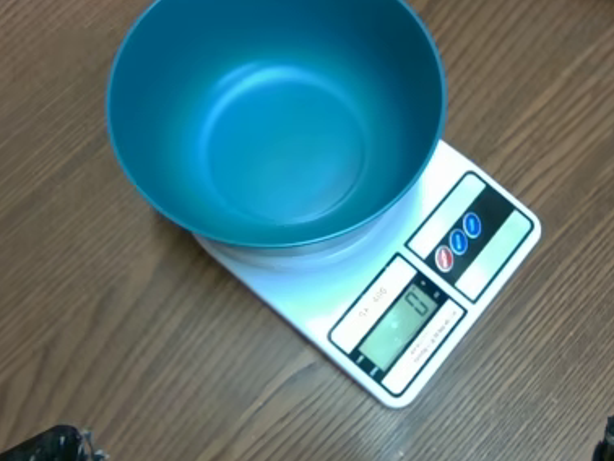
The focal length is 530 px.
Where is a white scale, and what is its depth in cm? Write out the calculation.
Position in the image: (385, 291)
Endpoints: (298, 328), (454, 149)
Apparent span = √((454 - 298)² + (328 - 149)²) = 237 px
True span ≈ 15.0 cm
Distance from the camera = focal length × true span / apparent span = 530 × 15.0 / 237 = 33.5 cm
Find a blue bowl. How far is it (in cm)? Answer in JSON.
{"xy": [276, 93], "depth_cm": 32.5}
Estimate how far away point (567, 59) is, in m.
0.39
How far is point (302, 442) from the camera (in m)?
0.31
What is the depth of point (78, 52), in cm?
38.5
